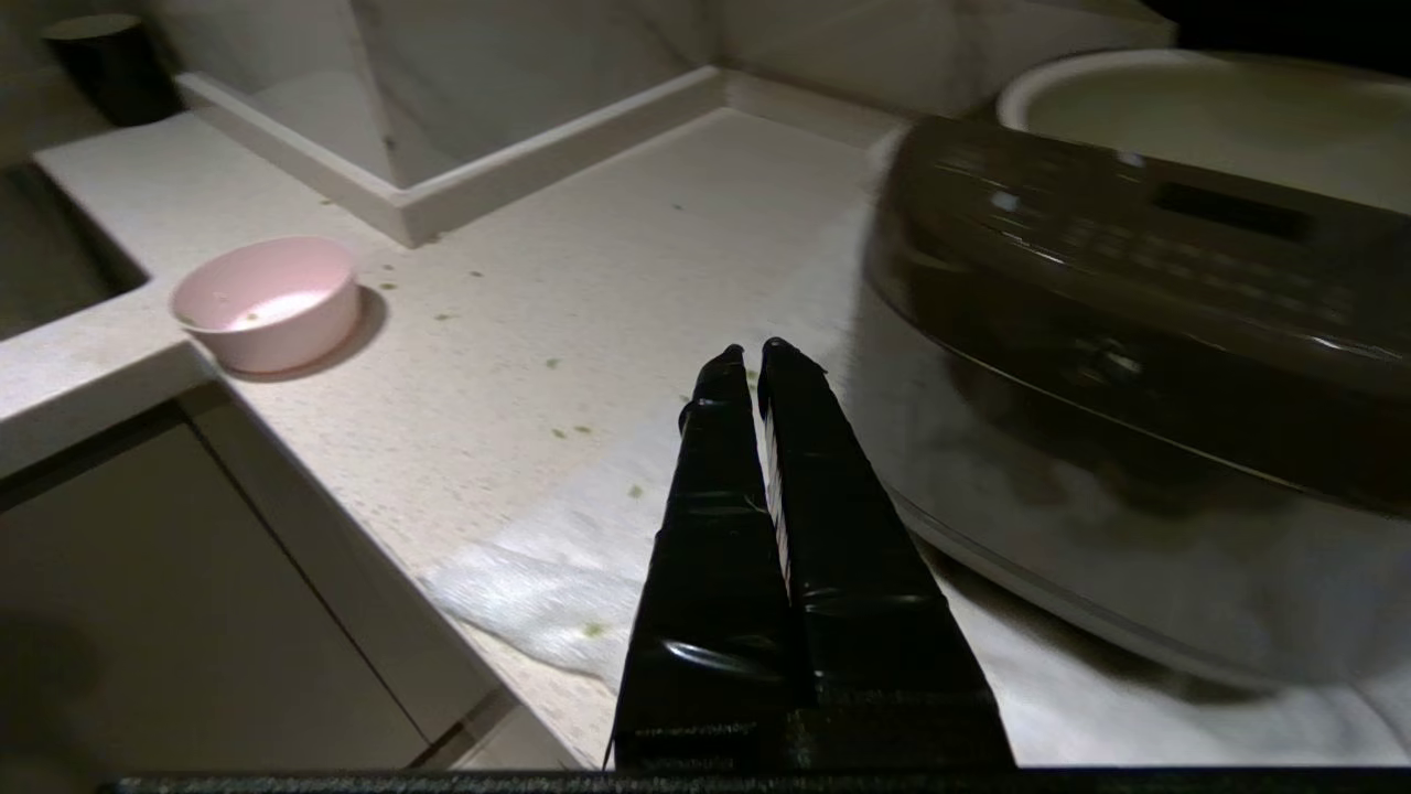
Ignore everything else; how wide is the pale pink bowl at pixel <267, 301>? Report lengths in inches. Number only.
4.7
